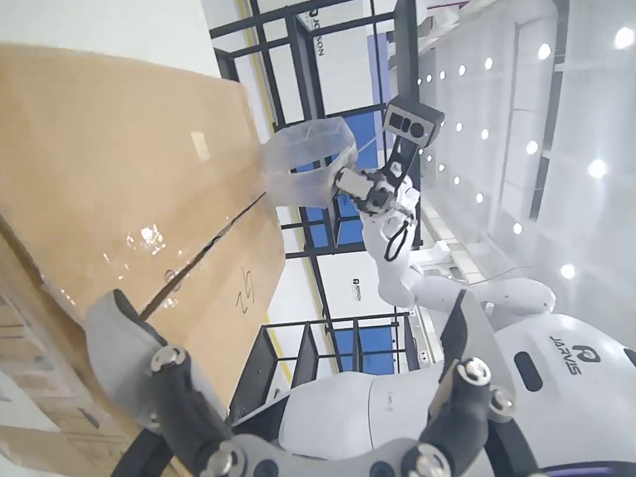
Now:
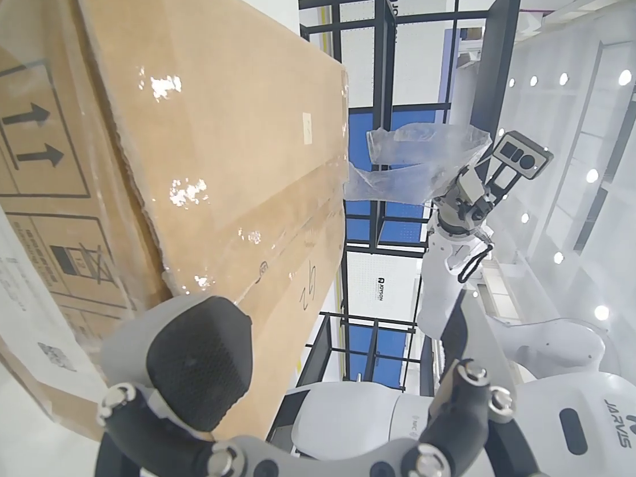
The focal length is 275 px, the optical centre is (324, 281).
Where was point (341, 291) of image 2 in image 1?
[319, 299]
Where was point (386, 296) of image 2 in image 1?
[363, 295]
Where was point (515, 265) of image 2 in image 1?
[480, 243]
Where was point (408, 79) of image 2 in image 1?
[340, 87]
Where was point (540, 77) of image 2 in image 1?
[467, 66]
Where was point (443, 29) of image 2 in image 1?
[365, 36]
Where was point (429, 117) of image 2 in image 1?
[366, 120]
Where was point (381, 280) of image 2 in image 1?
[356, 281]
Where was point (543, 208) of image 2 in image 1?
[494, 185]
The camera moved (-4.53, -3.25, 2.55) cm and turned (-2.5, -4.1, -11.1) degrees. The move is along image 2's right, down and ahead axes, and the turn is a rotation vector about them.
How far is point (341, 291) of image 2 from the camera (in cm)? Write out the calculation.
Match in image 1: (319, 299)
Lens distortion: small
Without the rotation = (319, 299) rotated by (2.5, 4.1, 11.1) degrees = (336, 288)
Shift in x = 336 - 341 = -5 px, too small to triangulate
Depth by eye ≈ 379.4 cm
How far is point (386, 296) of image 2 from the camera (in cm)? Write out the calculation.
Match in image 1: (363, 295)
Lens distortion: small
Without the rotation = (363, 295) rotated by (2.5, 4.1, 11.1) degrees = (381, 292)
Shift in x = 381 - 386 = -5 px, too small to triangulate
Depth by eye ≈ 366.7 cm
